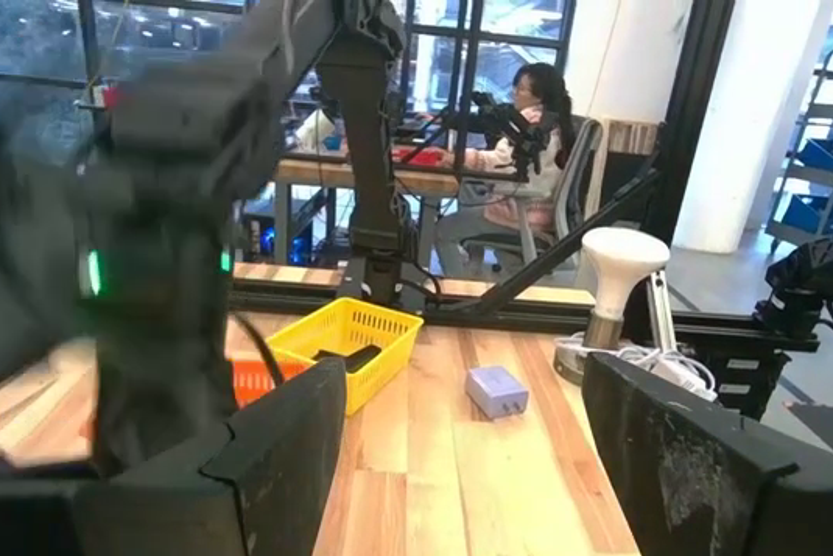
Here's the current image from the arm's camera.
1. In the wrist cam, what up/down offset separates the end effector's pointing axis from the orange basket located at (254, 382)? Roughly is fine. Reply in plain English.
A correction of 19cm down.
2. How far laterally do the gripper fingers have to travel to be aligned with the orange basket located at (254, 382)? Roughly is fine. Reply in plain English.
17cm left to line up with the orange basket located at (254, 382).
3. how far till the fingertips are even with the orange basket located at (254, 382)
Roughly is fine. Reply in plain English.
About 31cm along the axis.
